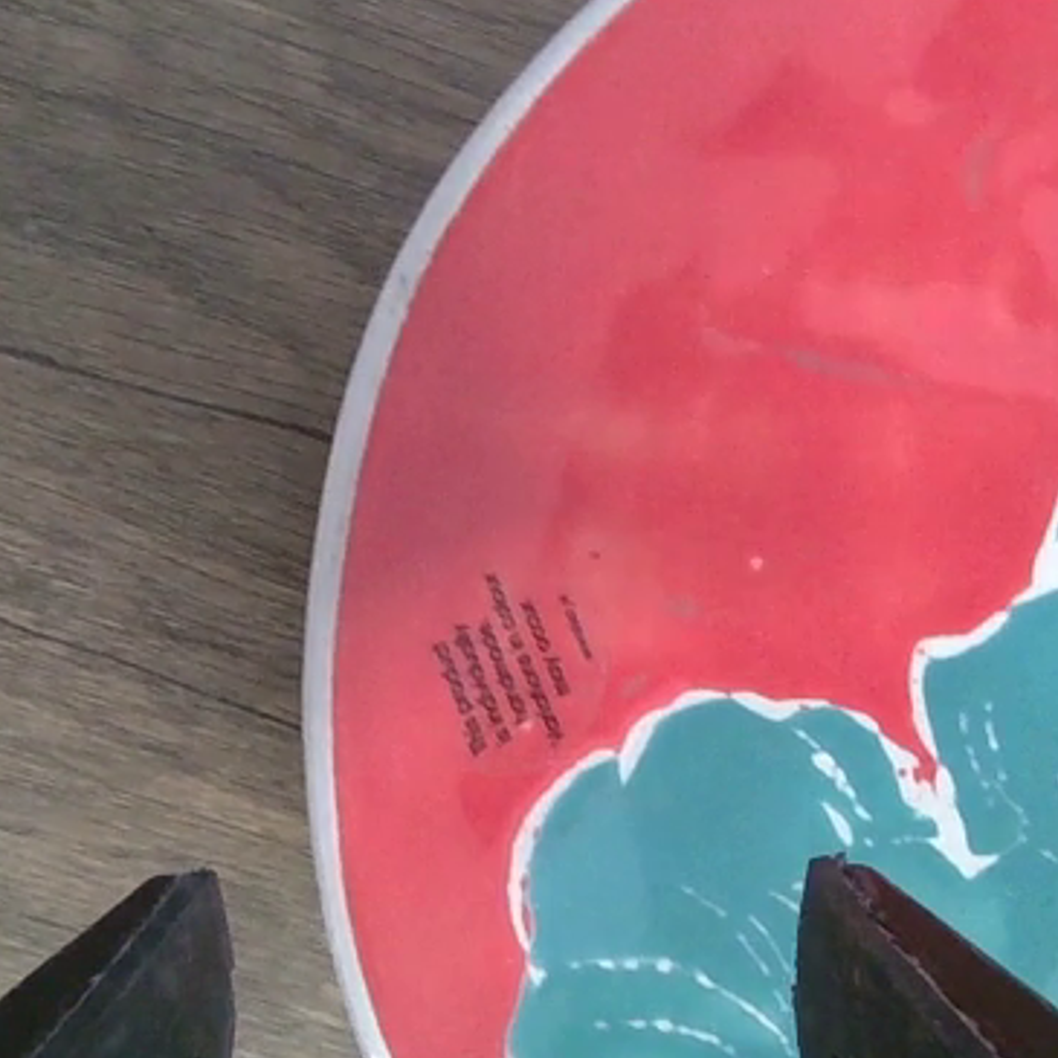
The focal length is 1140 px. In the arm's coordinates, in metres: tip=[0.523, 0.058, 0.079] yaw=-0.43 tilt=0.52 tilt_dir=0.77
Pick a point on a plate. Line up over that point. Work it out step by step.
Plate: pixel (879, 447)
Where the gripper would land: (459, 853)
Offset right in the image ≈ 0.054 m
Offset up in the image ≈ 0.046 m
Image right, in the arm's axes = (cos(yaw), sin(yaw)) = (cos(-0.43), sin(-0.43)) = (0.909, -0.417)
Image up, in the arm's axes = (-sin(yaw), cos(yaw)) = (0.417, 0.909)
Move = offset right × image right + offset up × image up = 0.054 × (0.909, -0.417) + 0.046 × (0.417, 0.909) = (0.068, 0.019) m
New position = tip + move = (0.523, 0.058) + (0.068, 0.019) = (0.591, 0.077) m
Distance to move = √(0.068² + 0.019²) = 0.071 m
Lined up to begin with (within 0.02 m)? 0.071 ≥ 0.02, so no
